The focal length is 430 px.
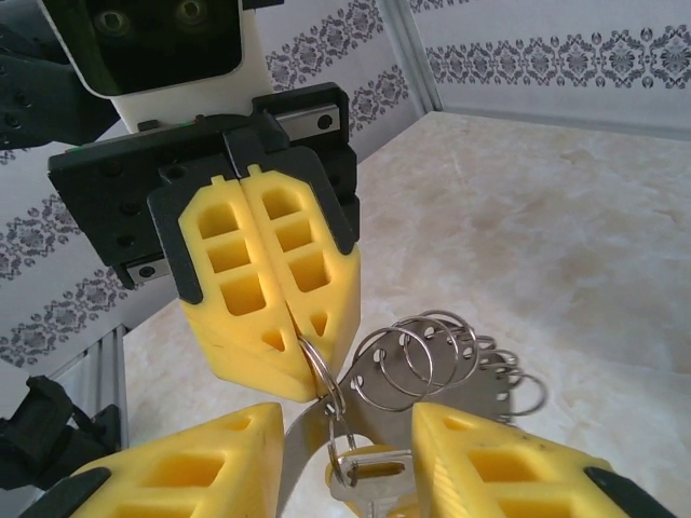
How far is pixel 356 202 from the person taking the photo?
0.603 ft

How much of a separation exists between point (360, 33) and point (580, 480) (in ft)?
2.76

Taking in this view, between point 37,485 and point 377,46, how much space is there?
82.2 cm

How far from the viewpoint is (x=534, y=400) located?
1.087ft

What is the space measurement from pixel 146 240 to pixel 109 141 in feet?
0.12

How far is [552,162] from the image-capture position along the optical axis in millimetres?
543

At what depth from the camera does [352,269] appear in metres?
0.12

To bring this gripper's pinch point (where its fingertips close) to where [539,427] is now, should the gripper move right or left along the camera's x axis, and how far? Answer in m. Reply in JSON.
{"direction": "right", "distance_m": 0.144}

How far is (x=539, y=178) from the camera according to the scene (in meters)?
0.53

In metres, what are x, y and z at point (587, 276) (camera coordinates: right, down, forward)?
(0.226, 0.012, 0.393)

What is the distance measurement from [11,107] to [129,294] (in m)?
0.62

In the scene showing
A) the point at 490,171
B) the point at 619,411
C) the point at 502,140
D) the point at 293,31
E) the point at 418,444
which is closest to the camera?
the point at 418,444

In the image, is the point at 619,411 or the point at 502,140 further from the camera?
the point at 502,140

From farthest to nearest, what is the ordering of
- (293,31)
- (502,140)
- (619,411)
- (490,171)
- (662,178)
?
(293,31) > (502,140) > (490,171) > (662,178) > (619,411)

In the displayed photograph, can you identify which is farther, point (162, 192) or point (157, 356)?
point (157, 356)

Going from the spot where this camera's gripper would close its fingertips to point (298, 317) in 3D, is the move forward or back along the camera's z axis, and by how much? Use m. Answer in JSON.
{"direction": "forward", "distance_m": 0.019}

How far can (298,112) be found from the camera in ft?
0.52

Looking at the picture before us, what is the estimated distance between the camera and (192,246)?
0.12m

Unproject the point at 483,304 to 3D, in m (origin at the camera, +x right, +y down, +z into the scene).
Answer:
(0.137, 0.041, 0.424)

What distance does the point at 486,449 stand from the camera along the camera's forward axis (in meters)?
0.07

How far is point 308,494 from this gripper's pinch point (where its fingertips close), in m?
0.31

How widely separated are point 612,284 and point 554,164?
21.9 centimetres

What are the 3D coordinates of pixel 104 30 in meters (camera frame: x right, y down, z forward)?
(-0.063, -0.061, 0.109)

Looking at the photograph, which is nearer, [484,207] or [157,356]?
[484,207]

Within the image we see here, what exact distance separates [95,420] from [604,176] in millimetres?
702

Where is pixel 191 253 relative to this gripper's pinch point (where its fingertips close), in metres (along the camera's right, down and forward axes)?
(-0.043, -0.038, 0.022)

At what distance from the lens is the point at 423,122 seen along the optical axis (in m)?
0.81
